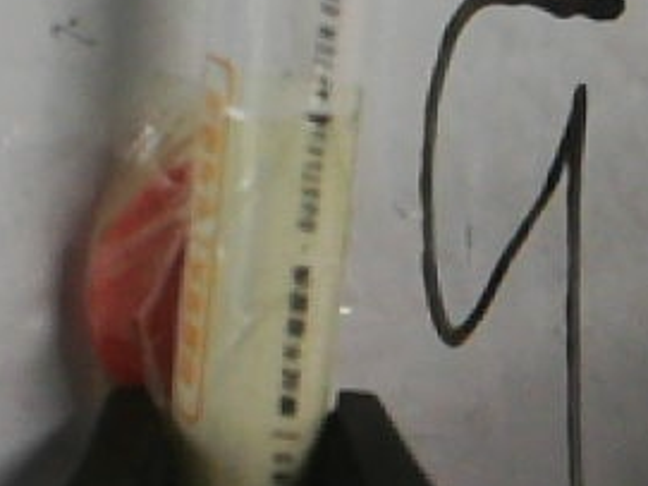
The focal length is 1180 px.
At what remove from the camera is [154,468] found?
3.81 inches

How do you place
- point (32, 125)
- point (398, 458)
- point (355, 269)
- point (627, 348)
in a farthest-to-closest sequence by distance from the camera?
point (627, 348) → point (355, 269) → point (32, 125) → point (398, 458)

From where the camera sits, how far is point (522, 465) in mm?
180

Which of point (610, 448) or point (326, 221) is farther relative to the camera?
point (610, 448)

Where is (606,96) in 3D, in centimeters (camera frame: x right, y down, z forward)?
(4.3, -2.2, 18.2)

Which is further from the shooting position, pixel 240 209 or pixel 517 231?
pixel 517 231

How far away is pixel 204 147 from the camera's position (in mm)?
109

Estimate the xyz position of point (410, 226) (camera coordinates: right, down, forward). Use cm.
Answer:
(1.2, -0.2, 16.0)

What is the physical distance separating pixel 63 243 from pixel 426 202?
55 millimetres

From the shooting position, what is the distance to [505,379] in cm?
17.6

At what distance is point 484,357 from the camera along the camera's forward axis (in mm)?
172

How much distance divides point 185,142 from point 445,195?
1.96 inches

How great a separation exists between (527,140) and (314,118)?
0.243 ft

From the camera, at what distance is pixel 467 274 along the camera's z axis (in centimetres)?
16.8

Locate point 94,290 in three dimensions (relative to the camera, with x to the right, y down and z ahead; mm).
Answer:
(-24, 5, 125)

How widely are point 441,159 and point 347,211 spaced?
5.4 cm

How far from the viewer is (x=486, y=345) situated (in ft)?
0.566

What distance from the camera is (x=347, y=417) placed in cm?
10.8

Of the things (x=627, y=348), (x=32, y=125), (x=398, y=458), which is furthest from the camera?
(x=627, y=348)

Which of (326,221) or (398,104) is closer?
(326,221)

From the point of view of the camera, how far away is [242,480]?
107 mm
